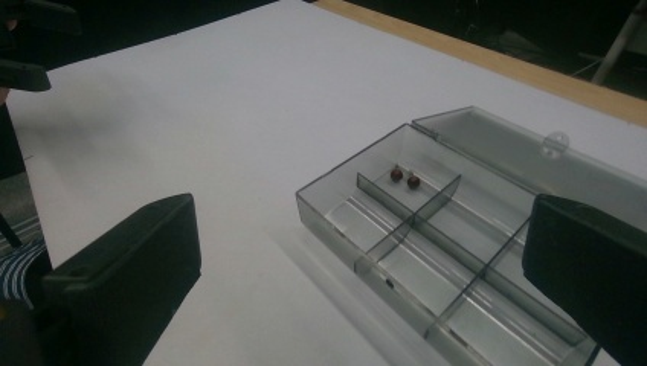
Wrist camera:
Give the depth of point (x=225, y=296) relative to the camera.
~23.1 cm.

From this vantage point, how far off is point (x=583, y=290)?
~7.1 cm.

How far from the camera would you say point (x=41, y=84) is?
~28.4 cm.

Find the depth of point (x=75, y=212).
~29.4 cm.

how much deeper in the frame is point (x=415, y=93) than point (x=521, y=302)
~19.2 cm.

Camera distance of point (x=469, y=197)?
~27.8 cm.

